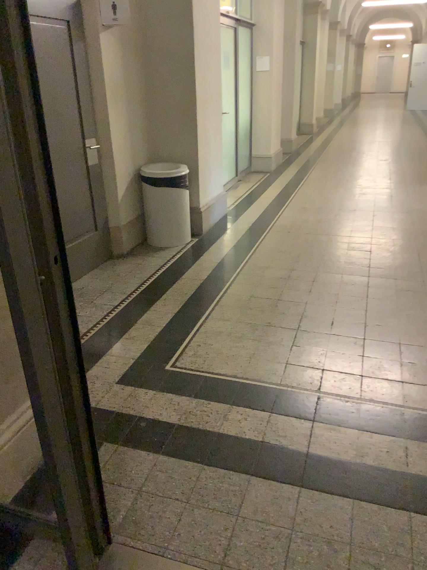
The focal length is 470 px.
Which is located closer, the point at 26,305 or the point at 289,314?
the point at 26,305

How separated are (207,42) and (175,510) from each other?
3987 mm

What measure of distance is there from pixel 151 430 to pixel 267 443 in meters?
0.53

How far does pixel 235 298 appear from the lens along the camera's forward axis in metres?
3.44

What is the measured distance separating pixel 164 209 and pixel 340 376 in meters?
2.48

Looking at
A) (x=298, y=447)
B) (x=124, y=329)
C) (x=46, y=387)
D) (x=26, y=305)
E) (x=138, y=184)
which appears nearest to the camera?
(x=26, y=305)

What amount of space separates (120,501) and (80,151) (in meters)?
2.80

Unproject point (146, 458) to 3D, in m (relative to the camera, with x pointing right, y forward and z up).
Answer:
(-0.28, 2.00, -0.76)

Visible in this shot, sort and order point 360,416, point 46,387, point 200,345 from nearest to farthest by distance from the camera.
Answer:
point 46,387 < point 360,416 < point 200,345

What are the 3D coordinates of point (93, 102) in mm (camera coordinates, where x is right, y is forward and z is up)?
(-939, 3715, 1388)

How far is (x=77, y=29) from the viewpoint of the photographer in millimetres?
3486

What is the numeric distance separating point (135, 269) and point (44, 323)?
291 centimetres

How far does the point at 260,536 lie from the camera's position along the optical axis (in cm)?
165

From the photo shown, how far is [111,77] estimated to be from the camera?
12.7 ft

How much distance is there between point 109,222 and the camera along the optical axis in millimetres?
4129

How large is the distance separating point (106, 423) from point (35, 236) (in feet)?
4.54

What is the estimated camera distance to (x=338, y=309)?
3230 millimetres

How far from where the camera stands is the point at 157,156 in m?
4.73

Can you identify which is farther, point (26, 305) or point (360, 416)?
point (360, 416)

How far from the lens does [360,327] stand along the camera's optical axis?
300 cm

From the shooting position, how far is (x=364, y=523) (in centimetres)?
169

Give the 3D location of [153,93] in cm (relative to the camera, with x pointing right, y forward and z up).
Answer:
(-57, 452, 177)

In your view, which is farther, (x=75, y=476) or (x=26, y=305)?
(x=75, y=476)
